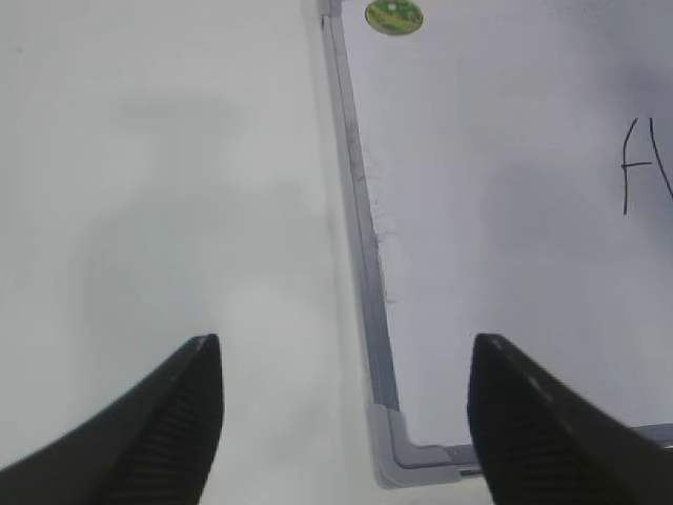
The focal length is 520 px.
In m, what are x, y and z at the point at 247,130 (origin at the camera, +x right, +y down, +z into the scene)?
(-0.072, -0.084, 0.419)

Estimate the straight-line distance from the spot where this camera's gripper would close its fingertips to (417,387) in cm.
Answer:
22.5

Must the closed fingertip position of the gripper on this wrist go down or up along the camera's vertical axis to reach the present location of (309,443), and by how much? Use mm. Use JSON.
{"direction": "down", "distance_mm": 94}

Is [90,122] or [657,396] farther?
[90,122]

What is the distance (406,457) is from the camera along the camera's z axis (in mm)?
306

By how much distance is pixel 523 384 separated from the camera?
9.3cm

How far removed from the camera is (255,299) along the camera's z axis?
1.162 ft

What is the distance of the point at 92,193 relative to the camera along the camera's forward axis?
38.5 cm

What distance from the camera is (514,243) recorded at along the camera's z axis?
38.2 centimetres

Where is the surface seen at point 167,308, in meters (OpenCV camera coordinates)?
(-0.113, 0.049, 0.348)

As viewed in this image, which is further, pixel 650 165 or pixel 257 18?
pixel 257 18

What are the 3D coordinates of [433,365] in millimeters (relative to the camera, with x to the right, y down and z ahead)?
(63, 85, 337)

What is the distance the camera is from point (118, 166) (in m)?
0.40

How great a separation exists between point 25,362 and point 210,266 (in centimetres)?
12.6

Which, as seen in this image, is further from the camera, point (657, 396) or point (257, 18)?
point (257, 18)

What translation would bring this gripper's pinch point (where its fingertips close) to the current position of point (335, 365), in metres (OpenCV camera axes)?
(-0.003, 0.053, 0.216)

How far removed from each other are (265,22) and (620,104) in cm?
32.3

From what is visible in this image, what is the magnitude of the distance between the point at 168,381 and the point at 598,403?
320mm

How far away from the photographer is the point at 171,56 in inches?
17.82

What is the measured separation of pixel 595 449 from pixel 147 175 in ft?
1.24

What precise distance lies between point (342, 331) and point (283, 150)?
0.15 meters

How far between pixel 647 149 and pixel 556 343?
7.74 inches

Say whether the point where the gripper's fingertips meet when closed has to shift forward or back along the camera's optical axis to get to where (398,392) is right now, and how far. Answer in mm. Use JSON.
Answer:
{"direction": "forward", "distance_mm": 206}

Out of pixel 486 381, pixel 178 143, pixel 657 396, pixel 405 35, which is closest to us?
pixel 486 381

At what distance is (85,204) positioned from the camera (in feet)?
1.25

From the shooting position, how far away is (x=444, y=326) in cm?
35.0

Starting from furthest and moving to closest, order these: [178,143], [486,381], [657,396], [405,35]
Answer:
[405,35], [178,143], [657,396], [486,381]
